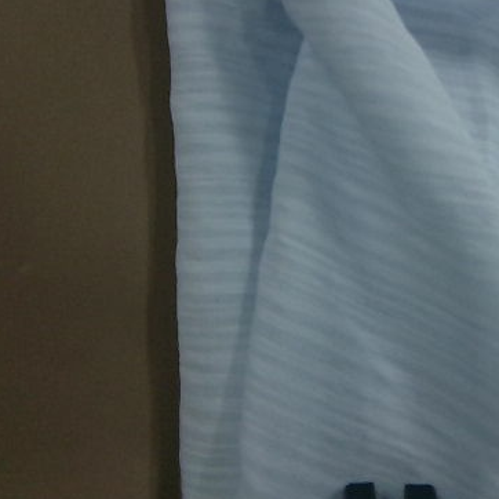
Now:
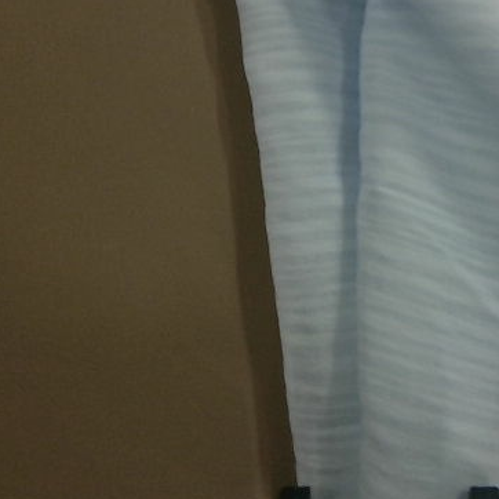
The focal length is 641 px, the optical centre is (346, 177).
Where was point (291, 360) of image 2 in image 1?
[183, 396]
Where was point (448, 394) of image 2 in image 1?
[323, 446]
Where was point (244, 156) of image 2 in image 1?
[163, 191]
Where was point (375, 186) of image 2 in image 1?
[279, 235]
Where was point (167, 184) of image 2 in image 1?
[83, 212]
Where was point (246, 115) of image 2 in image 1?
[169, 150]
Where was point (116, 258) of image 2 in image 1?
[24, 281]
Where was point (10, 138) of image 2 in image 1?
out of view
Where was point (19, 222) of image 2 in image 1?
out of view
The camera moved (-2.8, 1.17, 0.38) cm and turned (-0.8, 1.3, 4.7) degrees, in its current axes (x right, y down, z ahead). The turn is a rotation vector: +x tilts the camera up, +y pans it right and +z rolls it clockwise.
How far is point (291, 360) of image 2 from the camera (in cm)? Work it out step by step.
Same point in image 1: (183, 396)
Lens distortion: small
With the camera's turn undone = (183, 396) rotated by (0.8, -1.3, -4.7) degrees = (186, 400)
Shift in x = 186 - 291 = -105 px
Pixels from centre = 186 - 346 = -160 px
Depth = (focal length * move right - pixels from centre * move ahead) / shift = (641 * (-2.8) - (-160) * 0.38) / (-105) = (-1794.8 - (-60.8)) / (-105) = -1734 / (-105) = 16.5 cm
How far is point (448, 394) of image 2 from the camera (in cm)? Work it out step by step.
Same point in image 1: (323, 446)
Lens distortion: small
With the camera's turn undone = (323, 446) rotated by (0.8, -1.3, -4.7) degrees = (330, 437)
Shift in x = 330 - 448 = -118 px
Pixels from centre = 330 - 346 = -16 px
Depth = (focal length * move right - pixels from centre * move ahead) / shift = (641 * (-2.8) - (-16) * 0.38) / (-118) = (-1794.8 - (-6.08)) / (-118) = -1788.72 / (-118) = 15.2 cm
